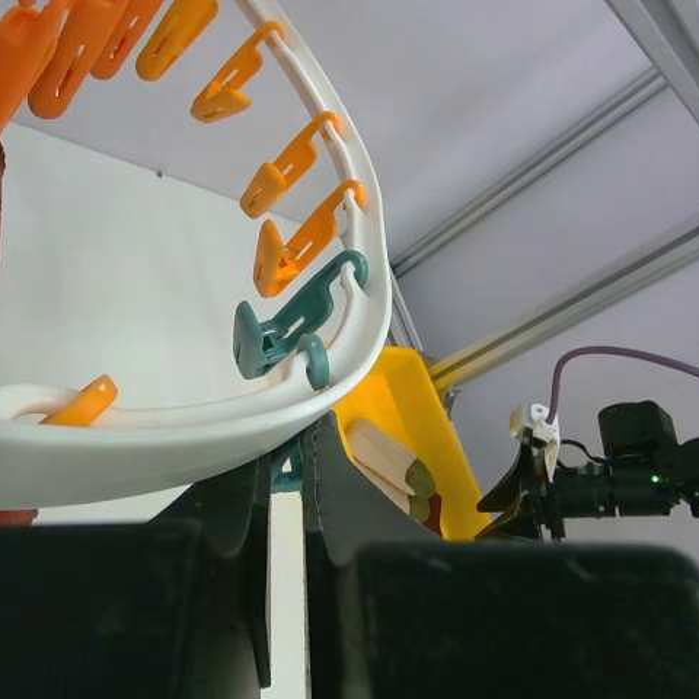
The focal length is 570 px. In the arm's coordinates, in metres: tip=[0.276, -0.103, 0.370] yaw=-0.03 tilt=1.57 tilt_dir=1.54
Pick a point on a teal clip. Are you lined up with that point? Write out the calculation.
Teal clip: pixel (291, 324)
Going straight down, the gripper lands at: (287, 423)
Error right in the picture ≈ -0.010 m
Error up in the picture ≈ 0.021 m
Picture right, in the arm's axes = (cos(yaw), sin(yaw)) = (cos(-0.03), sin(-0.03)) = (1.000, -0.030)
Picture up, in the arm's axes = (-sin(yaw), cos(yaw)) = (0.030, 1.000)
Move = error right × picture right + error up × picture up = -0.010 × (1.000, -0.030) + 0.021 × (0.030, 1.000) = (-0.009, 0.021) m
New position = tip + move = (0.276, -0.103) + (-0.009, 0.021) = (0.267, -0.082) m
Length of the move = √((-0.009)² + 0.021²) = 0.023 m
Lined up (within 0.02 m)? 0.023 ≥ 0.02, so no
